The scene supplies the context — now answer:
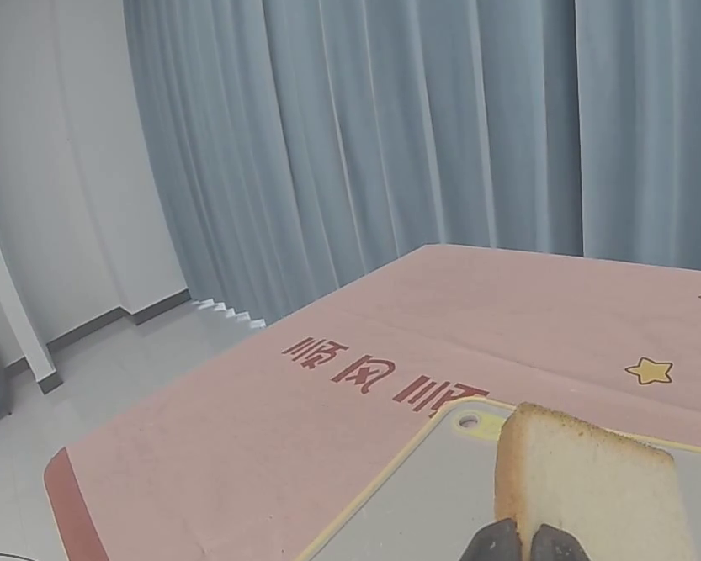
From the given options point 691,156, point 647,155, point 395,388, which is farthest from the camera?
point 647,155

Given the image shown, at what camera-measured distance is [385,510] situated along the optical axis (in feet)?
0.767

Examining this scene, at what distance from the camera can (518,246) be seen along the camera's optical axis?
1108mm

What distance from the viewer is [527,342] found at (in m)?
0.355

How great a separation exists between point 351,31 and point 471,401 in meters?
1.372

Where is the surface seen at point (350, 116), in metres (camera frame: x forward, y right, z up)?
(1.467, -0.022, 0.540)

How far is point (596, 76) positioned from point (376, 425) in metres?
0.856

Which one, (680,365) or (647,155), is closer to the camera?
(680,365)

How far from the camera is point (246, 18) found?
172.9 cm

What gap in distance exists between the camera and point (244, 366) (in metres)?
0.464

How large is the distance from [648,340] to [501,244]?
87.8 centimetres

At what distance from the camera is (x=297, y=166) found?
5.841 ft

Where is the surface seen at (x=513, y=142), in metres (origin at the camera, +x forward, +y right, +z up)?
(1.017, 0.383, 0.351)

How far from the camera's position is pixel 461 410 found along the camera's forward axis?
0.294 meters

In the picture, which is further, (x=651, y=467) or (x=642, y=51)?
(x=642, y=51)

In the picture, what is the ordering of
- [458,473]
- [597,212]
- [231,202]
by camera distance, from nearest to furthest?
[458,473] → [597,212] → [231,202]

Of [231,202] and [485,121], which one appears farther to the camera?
[231,202]

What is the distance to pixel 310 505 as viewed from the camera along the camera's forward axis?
0.258m

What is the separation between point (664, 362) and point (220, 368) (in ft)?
1.387

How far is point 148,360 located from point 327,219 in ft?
5.640

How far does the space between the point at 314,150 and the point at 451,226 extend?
25.74 inches

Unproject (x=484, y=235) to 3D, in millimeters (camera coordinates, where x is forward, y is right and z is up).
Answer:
(1198, 366, 129)

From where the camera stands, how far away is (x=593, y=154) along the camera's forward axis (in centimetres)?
83.5
